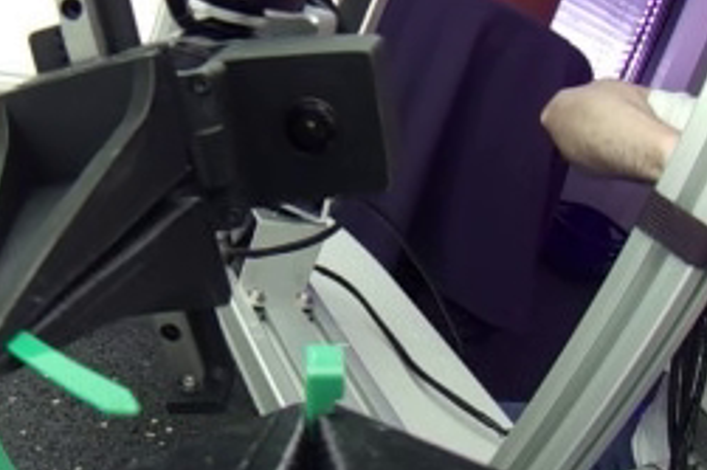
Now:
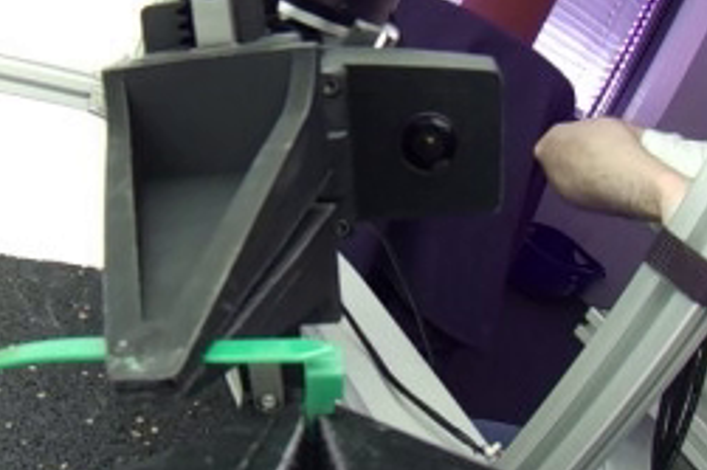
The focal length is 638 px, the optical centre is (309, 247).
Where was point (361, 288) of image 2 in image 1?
[385, 280]
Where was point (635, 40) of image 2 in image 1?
[654, 11]
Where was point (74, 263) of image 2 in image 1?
hidden
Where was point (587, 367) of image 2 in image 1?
[584, 340]
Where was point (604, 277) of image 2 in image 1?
hidden
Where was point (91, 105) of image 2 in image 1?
hidden
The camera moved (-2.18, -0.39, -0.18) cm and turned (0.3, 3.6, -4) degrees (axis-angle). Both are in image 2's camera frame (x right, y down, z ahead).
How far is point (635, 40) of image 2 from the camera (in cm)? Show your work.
Match in image 1: (654, 11)
Lens distortion: too large to triangulate
Depth ≈ 328.7 cm
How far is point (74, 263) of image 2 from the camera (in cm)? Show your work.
Match in image 1: hidden, so can't triangulate
Depth ≈ 45.6 cm
